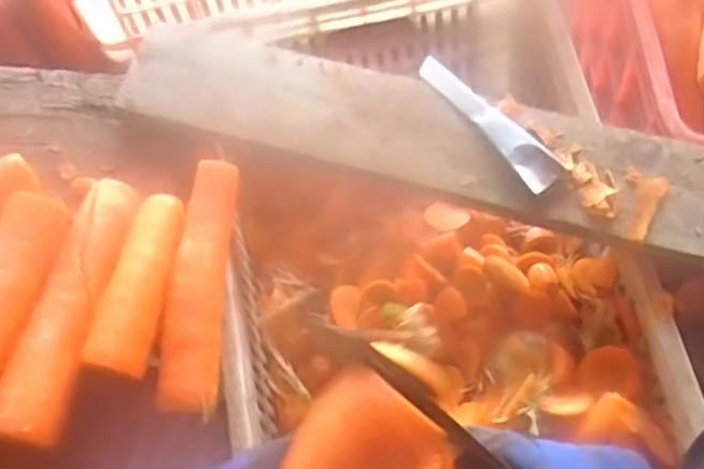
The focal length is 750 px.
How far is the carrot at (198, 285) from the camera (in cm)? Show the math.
Endpoints: (210, 159), (185, 411)
Real size ≈ 19.9 cm
Size in the image = √((210 - 185)² + (411 - 159)²) = 253 px
Depth = focal length · real size / size in the image = 750 · 19.9 / 253 = 59.0 cm
